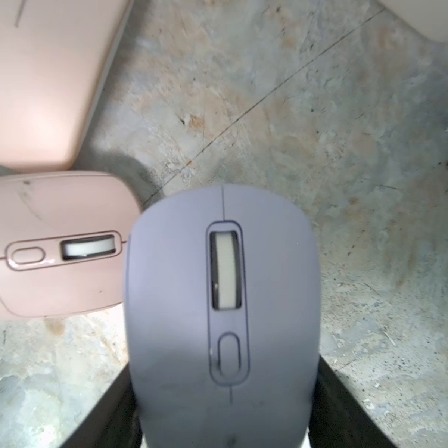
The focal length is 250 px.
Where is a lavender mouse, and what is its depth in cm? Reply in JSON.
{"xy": [223, 310], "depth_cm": 7.1}
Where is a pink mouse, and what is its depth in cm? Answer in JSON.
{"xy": [14, 248], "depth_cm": 9.3}
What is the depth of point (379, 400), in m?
0.16
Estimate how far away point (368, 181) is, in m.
0.14
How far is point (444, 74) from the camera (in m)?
0.13
